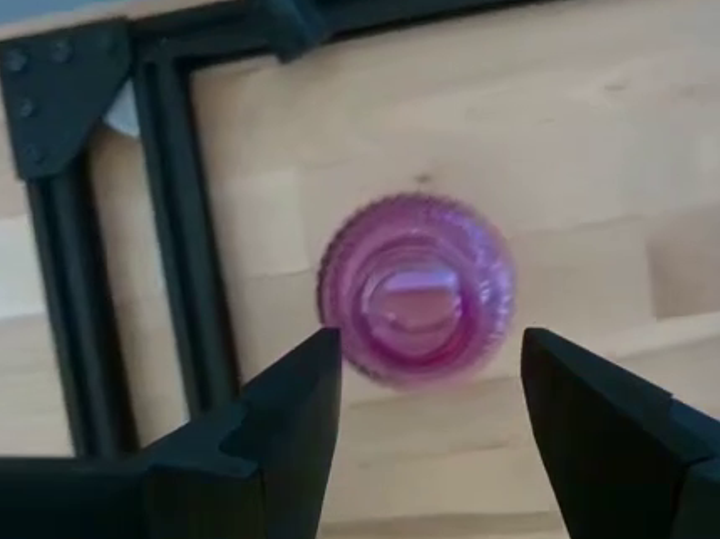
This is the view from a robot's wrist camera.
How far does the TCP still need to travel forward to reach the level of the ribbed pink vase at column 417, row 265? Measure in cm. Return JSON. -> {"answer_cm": 2.9}
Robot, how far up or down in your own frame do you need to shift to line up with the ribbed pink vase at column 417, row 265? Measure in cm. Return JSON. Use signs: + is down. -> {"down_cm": -0.7}
